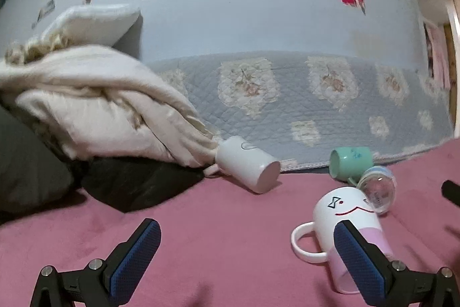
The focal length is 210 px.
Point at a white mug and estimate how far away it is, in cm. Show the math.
Position in the image: (238, 158)
Opposite edges: (216, 153), (278, 175)
Span in the image = sqrt((278 - 216)^2 + (175 - 153)^2) = 66 px
True span: about 13.1 cm
Depth = focal length * true span / span in the image = 210 * 13.1 / 66 = 41.7 cm
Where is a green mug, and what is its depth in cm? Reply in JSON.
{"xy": [349, 163], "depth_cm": 42.6}
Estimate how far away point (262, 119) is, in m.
0.61
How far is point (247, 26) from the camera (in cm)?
63.7
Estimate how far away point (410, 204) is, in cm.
30.7
